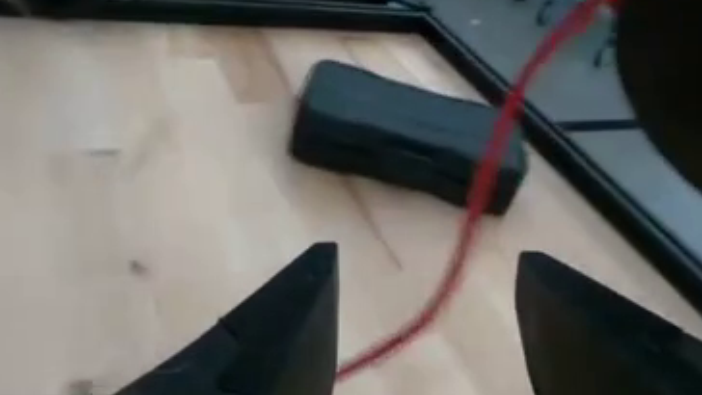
> Which would the camera see as farther away: pixel [583, 182] or the flat black box near [405, 133]?
pixel [583, 182]
> what is distance of pixel [315, 263] to the camera
Use centimeters. A rough figure will do. Leave out the unit.
10
> At what distance from the camera does pixel [459, 276] appear in centimeters? A rough figure will do. Leave out the unit.
36
